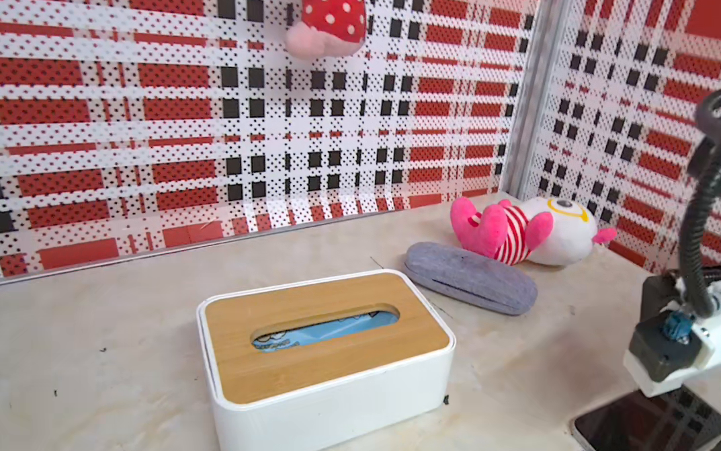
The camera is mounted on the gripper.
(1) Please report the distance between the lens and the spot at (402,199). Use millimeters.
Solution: 772 mm.
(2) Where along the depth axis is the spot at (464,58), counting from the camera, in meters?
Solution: 0.715 m.
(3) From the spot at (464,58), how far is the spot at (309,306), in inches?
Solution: 19.5 in.
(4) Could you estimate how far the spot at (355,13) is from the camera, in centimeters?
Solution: 49.1 cm.
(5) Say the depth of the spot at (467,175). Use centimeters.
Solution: 81.7 cm.
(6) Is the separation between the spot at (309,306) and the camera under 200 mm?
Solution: No.
